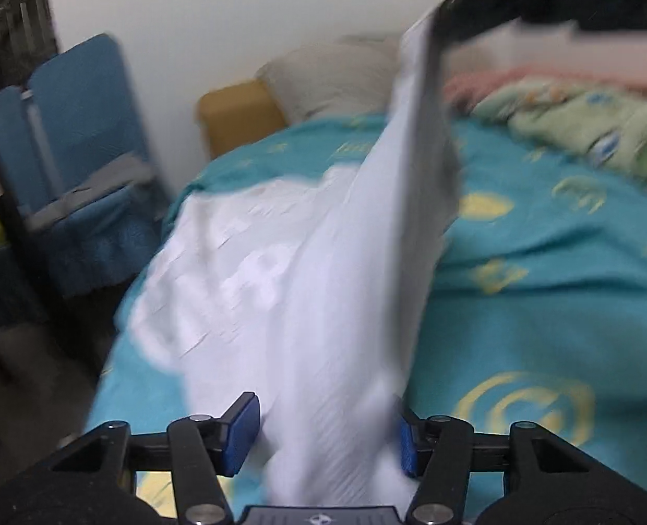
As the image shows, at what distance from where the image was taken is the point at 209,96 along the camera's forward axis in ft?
3.594

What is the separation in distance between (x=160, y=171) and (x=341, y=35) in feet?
2.496

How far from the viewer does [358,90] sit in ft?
3.175

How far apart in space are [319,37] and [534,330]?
117.2cm

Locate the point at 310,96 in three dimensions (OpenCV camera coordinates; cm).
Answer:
(-3.5, -45.1, 98.1)

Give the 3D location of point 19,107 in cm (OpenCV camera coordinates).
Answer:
(-107.2, -59.6, 98.3)

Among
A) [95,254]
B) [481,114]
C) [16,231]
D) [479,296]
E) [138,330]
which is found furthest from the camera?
[95,254]

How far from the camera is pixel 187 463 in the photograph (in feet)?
0.236

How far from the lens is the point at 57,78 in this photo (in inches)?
38.55

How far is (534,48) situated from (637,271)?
117.5 cm

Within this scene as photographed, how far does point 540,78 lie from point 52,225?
3.921ft

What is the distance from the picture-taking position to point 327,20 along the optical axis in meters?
1.083

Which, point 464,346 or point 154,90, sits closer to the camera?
point 464,346

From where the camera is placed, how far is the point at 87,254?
2.863 feet

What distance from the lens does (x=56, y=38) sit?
95.9 cm

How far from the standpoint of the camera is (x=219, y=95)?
1.087 meters

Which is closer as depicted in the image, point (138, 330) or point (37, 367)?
point (138, 330)
